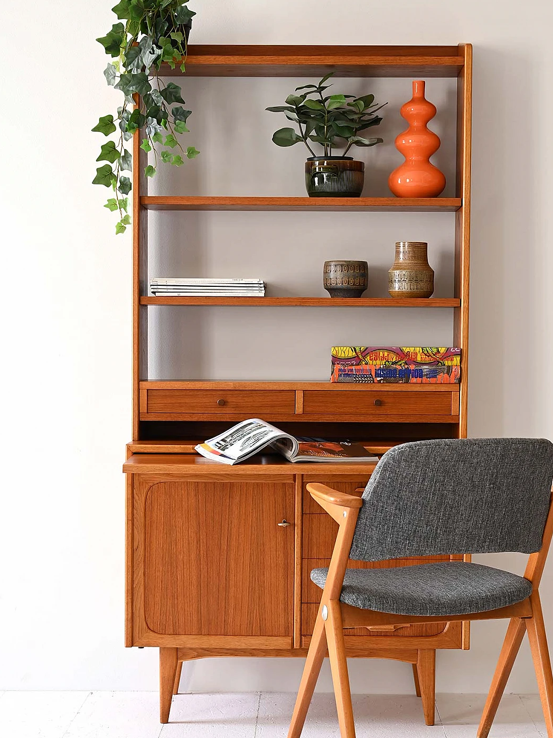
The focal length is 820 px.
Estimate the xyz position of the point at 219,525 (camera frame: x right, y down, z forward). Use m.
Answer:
(-0.16, 0.44, 2.27)

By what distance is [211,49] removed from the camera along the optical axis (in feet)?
8.48

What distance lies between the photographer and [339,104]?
2.42 meters

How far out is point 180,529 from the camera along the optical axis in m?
2.28

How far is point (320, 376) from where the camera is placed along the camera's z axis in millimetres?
2686

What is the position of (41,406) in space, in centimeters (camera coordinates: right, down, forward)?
(-76, 12, 268)

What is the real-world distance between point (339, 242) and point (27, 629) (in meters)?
1.62

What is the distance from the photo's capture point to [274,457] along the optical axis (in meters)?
2.32

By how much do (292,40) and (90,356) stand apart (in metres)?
1.19

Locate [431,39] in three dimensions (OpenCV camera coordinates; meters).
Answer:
(0.49, -1.04, 2.62)

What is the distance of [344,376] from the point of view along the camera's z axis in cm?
245

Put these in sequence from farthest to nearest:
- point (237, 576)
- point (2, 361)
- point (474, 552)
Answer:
point (2, 361) → point (237, 576) → point (474, 552)

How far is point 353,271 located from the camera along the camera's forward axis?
2.48m

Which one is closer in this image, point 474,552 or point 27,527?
point 474,552

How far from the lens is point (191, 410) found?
8.11 ft

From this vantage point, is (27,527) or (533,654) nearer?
(533,654)

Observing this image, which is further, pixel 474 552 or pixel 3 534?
pixel 3 534

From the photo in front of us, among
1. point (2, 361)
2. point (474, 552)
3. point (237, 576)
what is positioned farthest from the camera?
point (2, 361)

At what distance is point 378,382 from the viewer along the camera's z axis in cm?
245

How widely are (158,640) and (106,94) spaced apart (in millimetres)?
1679

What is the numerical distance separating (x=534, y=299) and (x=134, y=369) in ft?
4.20

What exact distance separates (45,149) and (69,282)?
430 mm

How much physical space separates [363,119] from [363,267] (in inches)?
19.5
